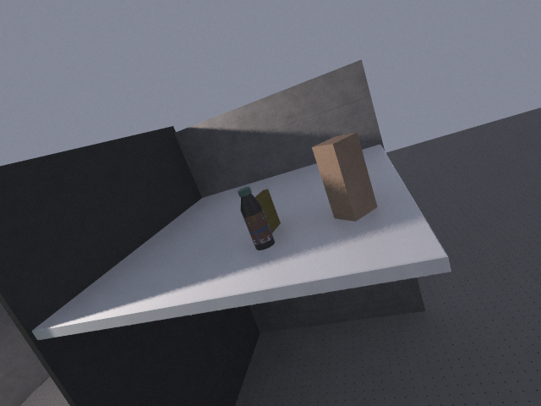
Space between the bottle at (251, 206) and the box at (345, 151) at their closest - 15 centimetres
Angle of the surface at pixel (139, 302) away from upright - 90 degrees
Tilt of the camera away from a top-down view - 75 degrees
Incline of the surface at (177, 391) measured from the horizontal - 90 degrees
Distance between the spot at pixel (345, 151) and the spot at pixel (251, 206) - 24 centimetres
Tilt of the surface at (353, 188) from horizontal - 90 degrees
